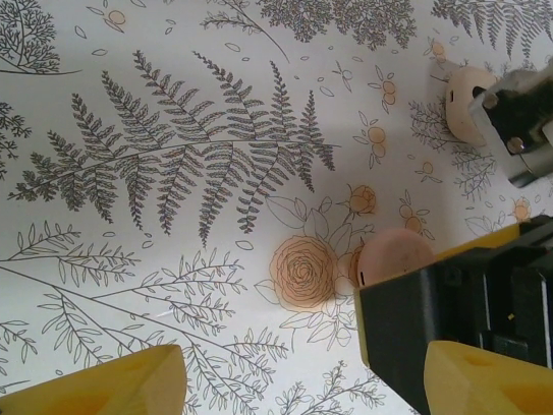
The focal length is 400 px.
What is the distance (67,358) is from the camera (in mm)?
167

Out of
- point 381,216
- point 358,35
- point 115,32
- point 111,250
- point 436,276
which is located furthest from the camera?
point 358,35

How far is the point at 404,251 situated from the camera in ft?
0.700

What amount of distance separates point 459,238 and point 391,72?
4.70 inches

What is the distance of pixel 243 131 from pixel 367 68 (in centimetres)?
9.9

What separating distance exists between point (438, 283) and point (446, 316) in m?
0.014

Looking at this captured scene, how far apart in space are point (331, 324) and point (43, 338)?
0.134m

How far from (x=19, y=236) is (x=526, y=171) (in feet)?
0.660

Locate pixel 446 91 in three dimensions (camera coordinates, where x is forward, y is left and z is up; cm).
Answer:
(27.8, -12.1, 8.3)

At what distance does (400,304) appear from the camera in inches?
5.83

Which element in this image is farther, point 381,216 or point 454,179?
point 454,179

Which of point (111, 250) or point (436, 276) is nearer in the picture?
point (436, 276)

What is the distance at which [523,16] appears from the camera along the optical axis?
33.1 cm

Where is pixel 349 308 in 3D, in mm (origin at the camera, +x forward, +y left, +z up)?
(217, -41, -56)

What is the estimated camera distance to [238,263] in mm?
200

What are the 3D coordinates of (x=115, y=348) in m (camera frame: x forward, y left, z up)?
(0.173, 0.070, -0.061)

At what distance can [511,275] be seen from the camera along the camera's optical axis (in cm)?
12.0

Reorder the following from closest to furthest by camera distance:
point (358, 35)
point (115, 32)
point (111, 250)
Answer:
1. point (111, 250)
2. point (115, 32)
3. point (358, 35)

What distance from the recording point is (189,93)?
0.208m

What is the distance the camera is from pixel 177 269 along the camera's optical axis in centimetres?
18.9

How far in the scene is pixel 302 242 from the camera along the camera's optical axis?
0.215 metres

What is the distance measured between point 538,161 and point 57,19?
21.5cm
